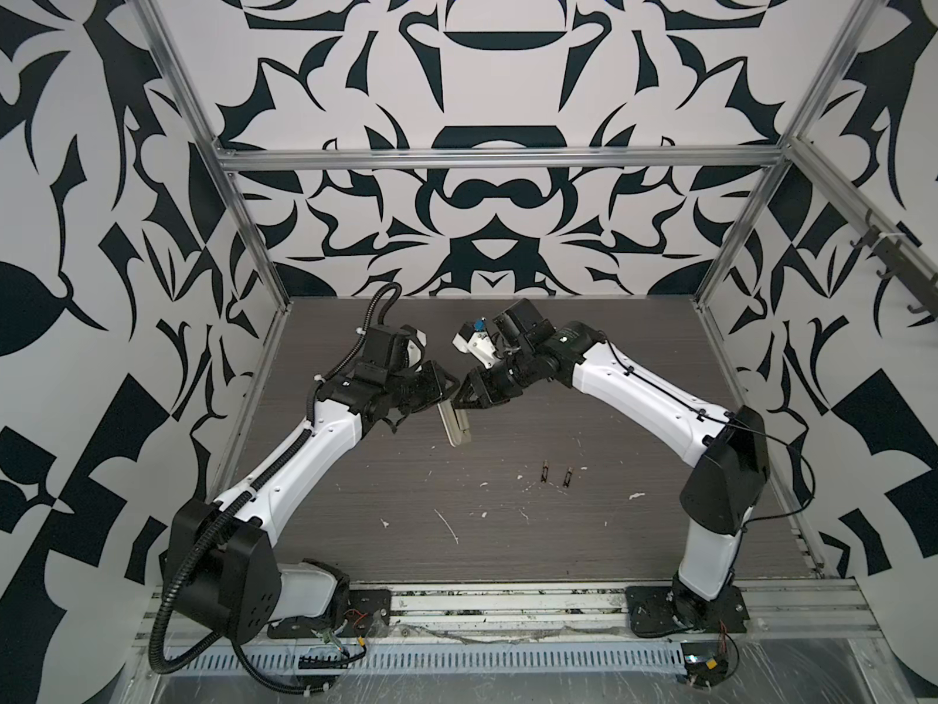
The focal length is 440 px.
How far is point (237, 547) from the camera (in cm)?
40.1
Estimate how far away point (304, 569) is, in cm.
60.0
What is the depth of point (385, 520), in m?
0.85
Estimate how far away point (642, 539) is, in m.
0.83
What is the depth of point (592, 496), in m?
0.89
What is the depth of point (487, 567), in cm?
80.3
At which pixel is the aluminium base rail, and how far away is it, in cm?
(527, 617), 75.0 cm
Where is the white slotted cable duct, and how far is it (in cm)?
(266, 662), 71.0 cm
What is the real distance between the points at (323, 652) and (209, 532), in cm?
48.7
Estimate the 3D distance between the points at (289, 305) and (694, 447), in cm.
110.7
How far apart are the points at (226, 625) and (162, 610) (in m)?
0.07
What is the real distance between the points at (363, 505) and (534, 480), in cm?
34.3
